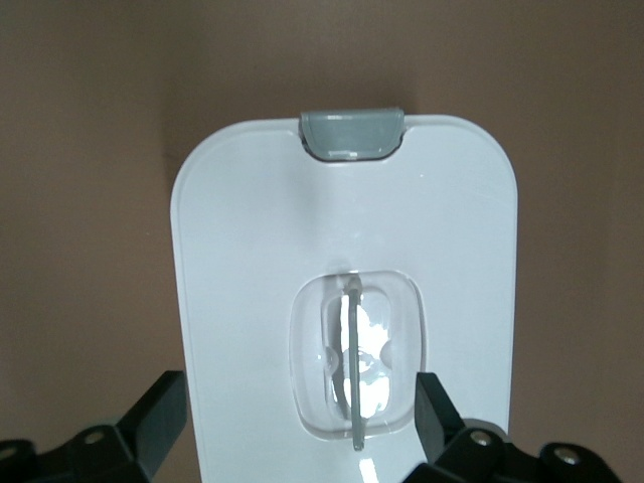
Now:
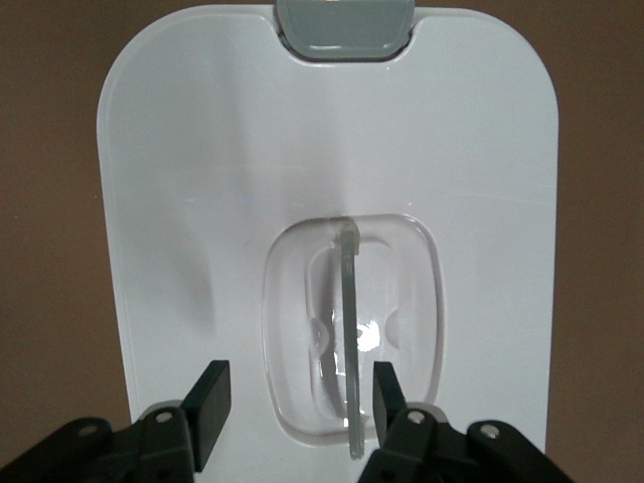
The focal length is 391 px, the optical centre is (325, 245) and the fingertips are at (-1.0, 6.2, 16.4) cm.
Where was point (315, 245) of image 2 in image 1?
[329, 293]
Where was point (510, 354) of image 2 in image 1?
[477, 371]
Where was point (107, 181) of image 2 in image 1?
[178, 250]
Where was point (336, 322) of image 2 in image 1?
[344, 350]
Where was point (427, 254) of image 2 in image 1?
[413, 298]
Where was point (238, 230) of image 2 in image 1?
[273, 285]
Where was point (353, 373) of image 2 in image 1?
[356, 387]
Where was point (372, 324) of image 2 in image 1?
[371, 351]
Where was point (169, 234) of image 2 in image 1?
[223, 288]
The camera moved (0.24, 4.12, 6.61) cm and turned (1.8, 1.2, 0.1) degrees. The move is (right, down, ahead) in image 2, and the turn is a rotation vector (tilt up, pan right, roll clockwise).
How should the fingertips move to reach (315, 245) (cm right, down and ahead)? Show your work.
Match in image 1: (329, 293)
Lens distortion: small
Corrected for the turn = (329, 293) rotated by (-1.8, -1.2, -0.1) degrees = (321, 306)
Shift in y = 306 - 245 = 61 px
Pixels from centre = 306 - 245 = 61 px
Depth = (focal length * move down - pixels from centre * move ahead) / shift = (391 * 4.12 - 61 * 6.61) / 61 = (1610.92 - 403.21) / 61 = 1207.71 / 61 = 19.8 cm
Right of the camera = (x - centre x) * depth / focal length = (315 - 325) * 19.8 / 391 = -0.5 cm
Down from the camera = (y - centre y) * depth / focal length = (245 - 245) * 19.8 / 391 = 0.0 cm
From the fingertips = (right, down, depth) - fingertips = (-0.5, 0.0, 19.8) - (-1.0, 6.2, 16.4) = (0.5, -6.2, 3.4) cm
Between the fingers? no
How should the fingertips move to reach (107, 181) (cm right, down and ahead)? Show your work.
Match in image 1: (178, 250)
Lens distortion: small
Corrected for the turn = (178, 250) rotated by (-1.8, -1.2, -0.1) degrees = (168, 263)
Shift in y = 263 - 181 = 82 px
Pixels from centre = 263 - 245 = 18 px
Depth = (focal length * move down - pixels from centre * move ahead) / shift = (391 * 4.12 - 18 * 6.61) / 82 = (1610.92 - 118.98) / 82 = 1491.94 / 82 = 18.2 cm
Right of the camera = (x - centre x) * depth / focal length = (107 - 325) * 18.2 / 391 = -10.1 cm
Down from the camera = (y - centre y) * depth / focal length = (181 - 245) * 18.2 / 391 = -3.0 cm
From the fingertips = (right, down, depth) - fingertips = (-10.1, -3.0, 18.2) - (-1.0, 6.2, 16.4) = (-9.1, -9.2, 1.8) cm
Between the fingers? no
